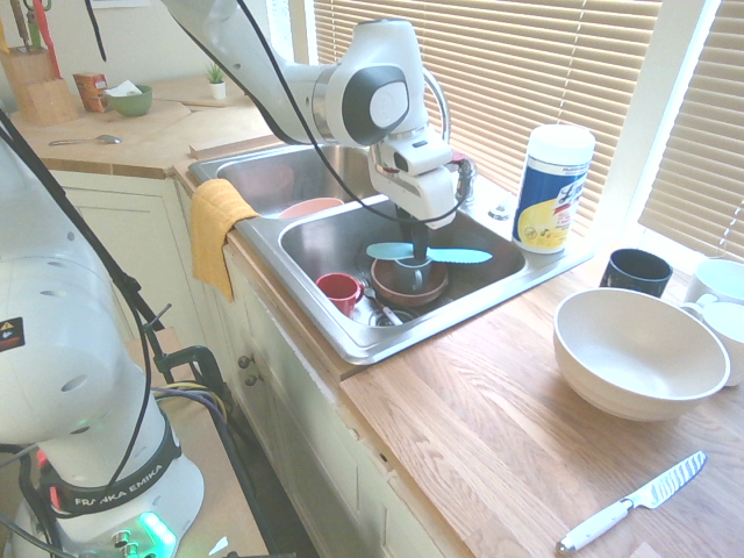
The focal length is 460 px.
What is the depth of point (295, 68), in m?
0.565
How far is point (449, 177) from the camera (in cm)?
59.7
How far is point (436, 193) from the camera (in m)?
0.594
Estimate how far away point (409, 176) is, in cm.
60.7
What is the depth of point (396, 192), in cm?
69.1
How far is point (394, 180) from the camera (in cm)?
68.5
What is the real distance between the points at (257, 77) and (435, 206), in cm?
26.3
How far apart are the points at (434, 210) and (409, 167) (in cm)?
6.4
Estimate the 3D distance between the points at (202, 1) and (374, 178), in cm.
41.0
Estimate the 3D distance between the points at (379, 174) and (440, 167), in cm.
15.8
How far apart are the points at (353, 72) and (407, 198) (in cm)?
20.8
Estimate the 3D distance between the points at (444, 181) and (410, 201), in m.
0.075
